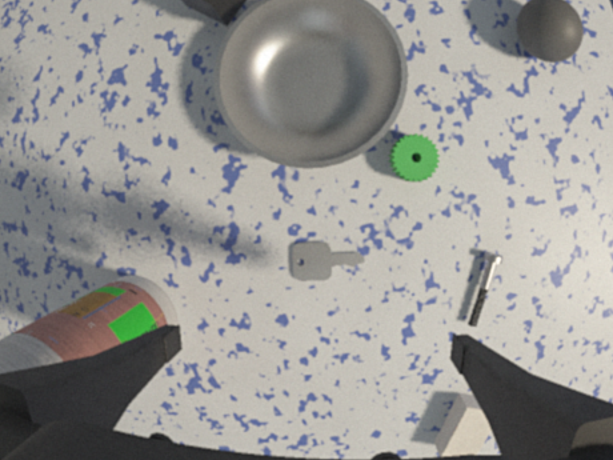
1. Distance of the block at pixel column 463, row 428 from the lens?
8.0 in
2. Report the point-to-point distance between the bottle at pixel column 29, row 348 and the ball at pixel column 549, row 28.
10.8 in
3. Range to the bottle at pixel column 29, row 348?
4.6 in
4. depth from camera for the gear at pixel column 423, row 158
7.5 in
